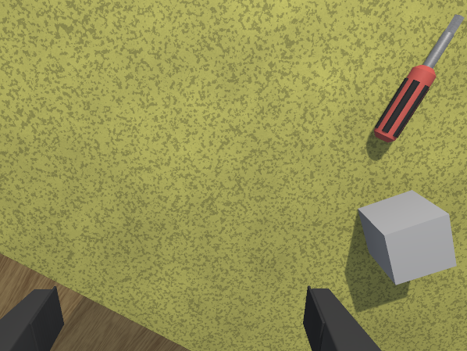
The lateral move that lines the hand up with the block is 13 centimeters right.
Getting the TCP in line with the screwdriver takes 13 centimeters right and 6 centimeters up.
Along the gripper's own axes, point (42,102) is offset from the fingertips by 10 centimeters left, 5 centimeters up and 13 centimeters forward.
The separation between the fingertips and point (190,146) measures 13 centimeters.
